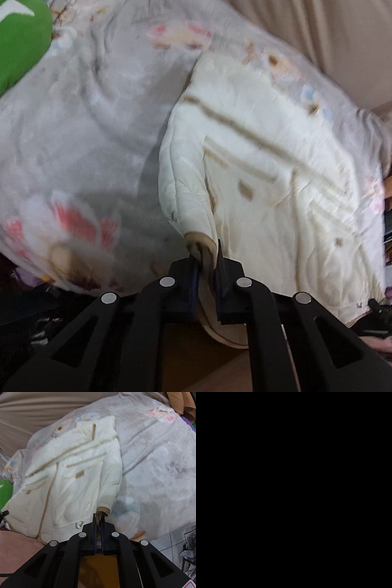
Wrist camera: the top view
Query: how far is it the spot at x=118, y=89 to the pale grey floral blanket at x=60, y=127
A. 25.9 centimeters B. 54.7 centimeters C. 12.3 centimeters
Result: C. 12.3 centimeters
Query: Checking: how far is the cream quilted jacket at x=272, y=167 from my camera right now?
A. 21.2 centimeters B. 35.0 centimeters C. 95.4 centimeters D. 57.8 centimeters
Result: B. 35.0 centimeters
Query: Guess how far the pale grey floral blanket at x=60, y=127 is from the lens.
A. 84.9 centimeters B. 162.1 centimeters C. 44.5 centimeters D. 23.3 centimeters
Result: D. 23.3 centimeters
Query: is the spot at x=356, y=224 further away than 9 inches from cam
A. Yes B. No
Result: A. Yes
